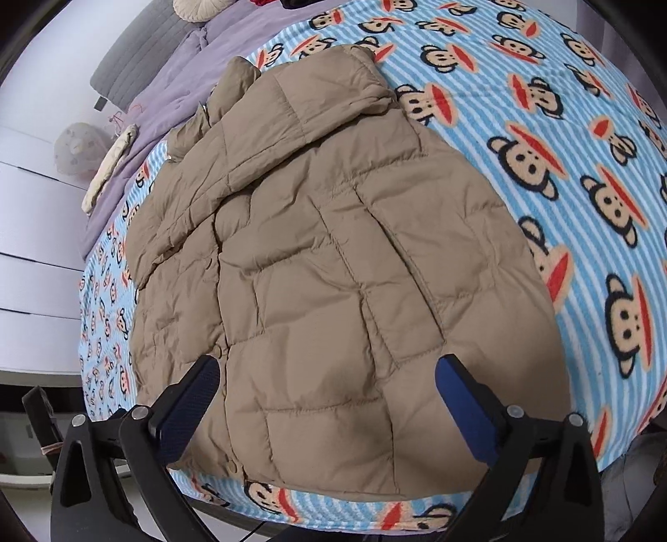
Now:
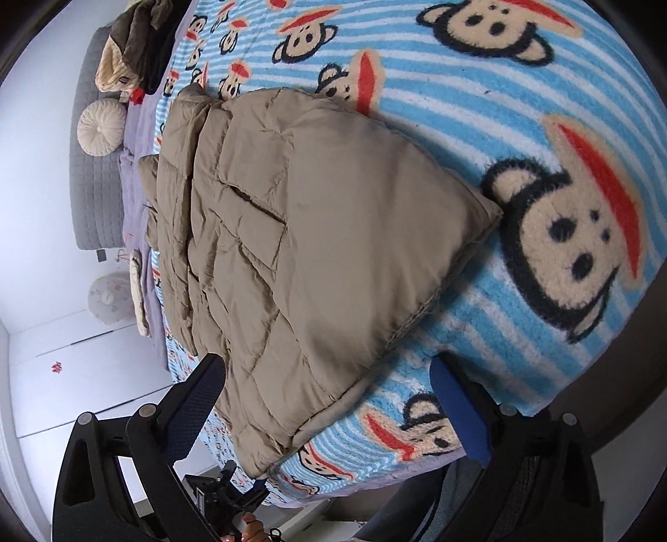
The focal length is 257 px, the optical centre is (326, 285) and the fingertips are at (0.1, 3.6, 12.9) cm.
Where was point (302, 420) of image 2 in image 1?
[315, 486]
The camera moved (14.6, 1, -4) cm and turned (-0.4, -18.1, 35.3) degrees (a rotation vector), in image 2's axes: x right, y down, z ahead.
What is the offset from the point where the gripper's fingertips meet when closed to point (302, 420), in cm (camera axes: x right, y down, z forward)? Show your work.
Same point in image 1: (315, 486)
Lens distortion: too large to triangulate
Depth by eye ≈ 16.3 cm
Right of the camera ≈ -1.7 cm
Down from the camera ≈ 9.6 cm
Offset = (right, down, depth) − fingertips = (-1.7, 9.6, 16.3) − (0.1, 3.6, 12.9) = (-1.8, 6.0, 3.4) cm
Between the fingers? no
